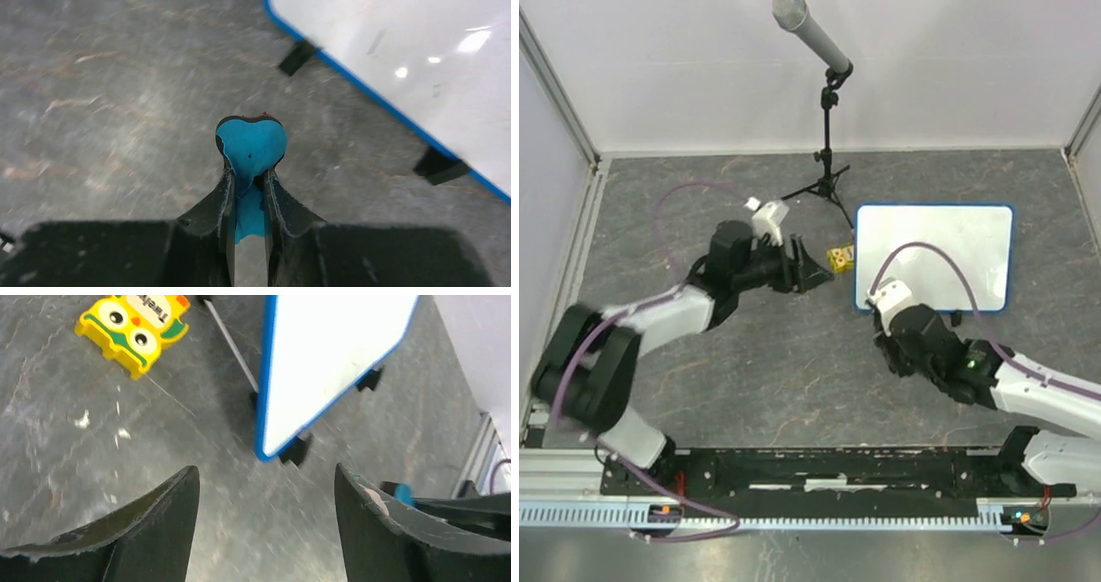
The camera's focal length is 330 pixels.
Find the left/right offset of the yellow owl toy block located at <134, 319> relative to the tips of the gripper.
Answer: 3.3 inches to the left
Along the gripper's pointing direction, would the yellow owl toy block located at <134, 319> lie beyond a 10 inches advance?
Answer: nope
